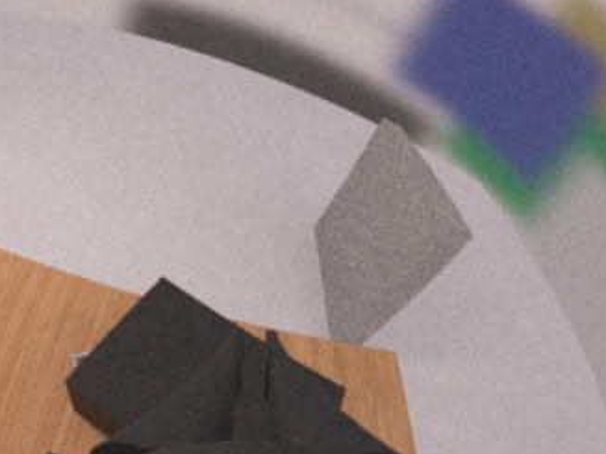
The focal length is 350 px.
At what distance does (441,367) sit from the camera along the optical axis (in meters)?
1.797

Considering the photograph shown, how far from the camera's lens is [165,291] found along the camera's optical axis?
324 millimetres

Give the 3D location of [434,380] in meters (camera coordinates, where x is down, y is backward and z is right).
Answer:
(0.834, -1.695, 0.747)

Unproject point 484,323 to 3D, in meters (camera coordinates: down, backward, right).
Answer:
(0.725, -2.367, 1.422)

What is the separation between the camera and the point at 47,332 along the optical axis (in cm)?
30.6

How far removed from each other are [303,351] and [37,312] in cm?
35.8

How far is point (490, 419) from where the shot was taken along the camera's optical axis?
1655 millimetres

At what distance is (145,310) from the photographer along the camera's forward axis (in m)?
0.298

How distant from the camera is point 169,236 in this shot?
62.37 inches

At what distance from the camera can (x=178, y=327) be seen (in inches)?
11.95

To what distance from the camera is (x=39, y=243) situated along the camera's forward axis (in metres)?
1.177

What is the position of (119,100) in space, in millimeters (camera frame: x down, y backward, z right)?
(-994, -2290, -1394)

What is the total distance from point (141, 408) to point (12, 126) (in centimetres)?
226.5

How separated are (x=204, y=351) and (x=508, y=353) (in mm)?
2721

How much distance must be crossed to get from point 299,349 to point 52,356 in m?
0.324

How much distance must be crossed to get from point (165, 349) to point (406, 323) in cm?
187.3

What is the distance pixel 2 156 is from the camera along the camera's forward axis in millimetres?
1364

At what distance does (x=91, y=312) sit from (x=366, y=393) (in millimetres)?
393
